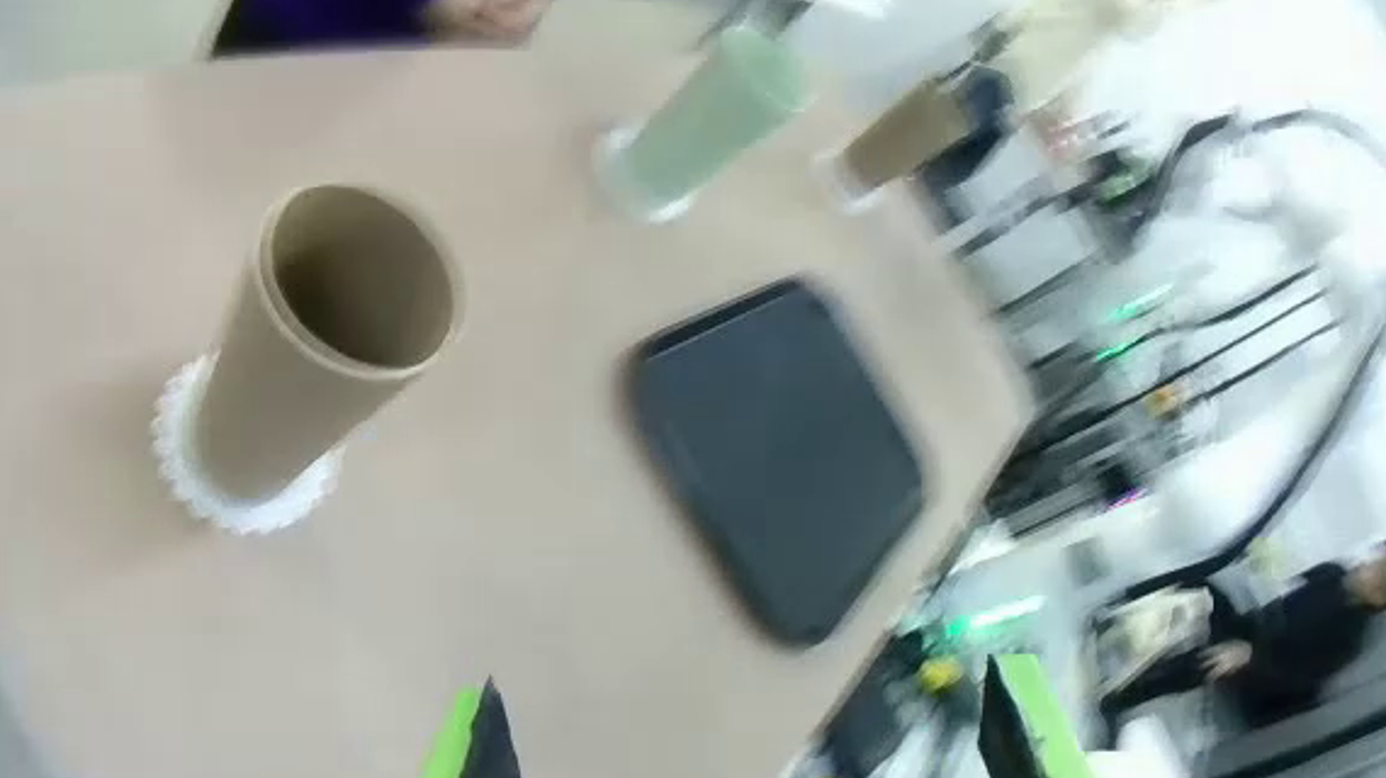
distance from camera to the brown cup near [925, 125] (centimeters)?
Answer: 98.0 cm
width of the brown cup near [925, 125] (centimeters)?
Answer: 7.6 cm
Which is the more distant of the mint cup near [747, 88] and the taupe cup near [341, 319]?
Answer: the mint cup
